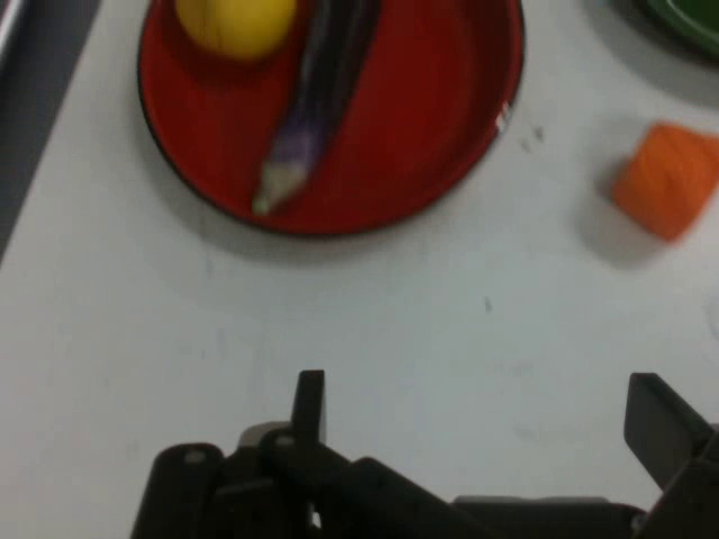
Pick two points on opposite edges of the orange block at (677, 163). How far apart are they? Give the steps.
Actual size ≈ 6.1 cm
Edge pixels: (638, 224), (699, 131)
Size in the image = √((699 - 638)² + (224 - 131)²) = 111 px
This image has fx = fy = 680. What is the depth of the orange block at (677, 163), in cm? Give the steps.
Depth = focal length · actual size / size in the image = 680 · 6.1 / 111 = 37.4 cm
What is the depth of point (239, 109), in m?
0.459
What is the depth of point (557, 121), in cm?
43.6
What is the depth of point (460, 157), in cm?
41.2
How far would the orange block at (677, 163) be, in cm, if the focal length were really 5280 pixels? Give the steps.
Depth = focal length · actual size / size in the image = 5280 · 6.1 / 111 = 290.2 cm
